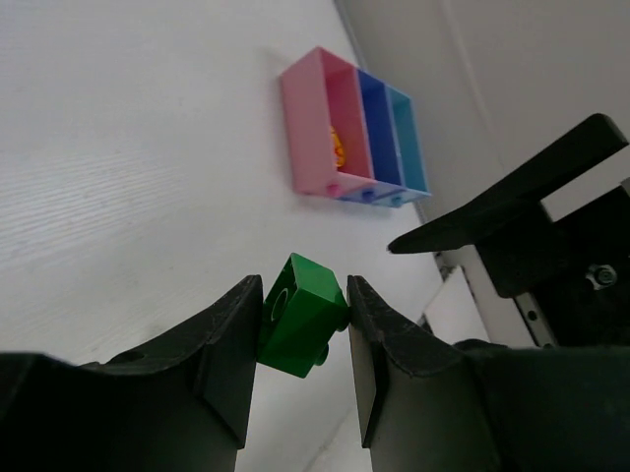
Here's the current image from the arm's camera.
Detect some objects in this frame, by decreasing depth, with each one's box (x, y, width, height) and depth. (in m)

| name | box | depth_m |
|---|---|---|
| blue storage bin | [340, 70, 63, 135] | 0.572 |
| yellow object | [331, 126, 15, 42] | 0.510 |
| pink storage bin | [281, 47, 95, 151] | 0.452 |

